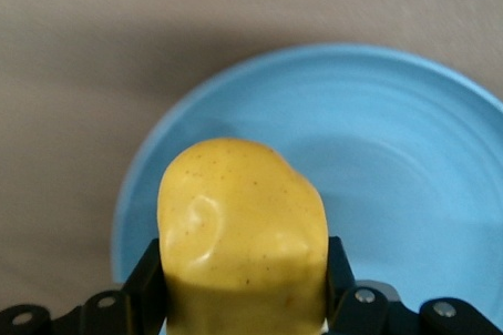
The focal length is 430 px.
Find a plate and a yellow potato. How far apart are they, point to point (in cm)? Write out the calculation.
Plate: at (448, 203), depth ≈ 18.6 cm
Yellow potato: at (244, 236), depth ≈ 12.4 cm
Difference in the image plane ≈ 8.4 cm
Depth difference = 18.6 − 12.4 = 6.2 cm
Distance = √(difference in the image plane² + depth difference²) = √(8.4² + 6.2²) = 10.4 cm
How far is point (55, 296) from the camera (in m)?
0.224
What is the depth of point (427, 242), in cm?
19.0
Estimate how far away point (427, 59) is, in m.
0.185
